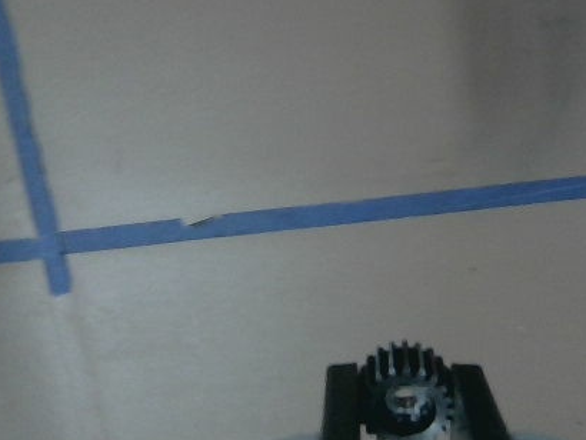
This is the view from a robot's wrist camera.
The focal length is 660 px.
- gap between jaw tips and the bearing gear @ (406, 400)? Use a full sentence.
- The distance from the fingertips to the bearing gear @ (406, 400) is 21mm.
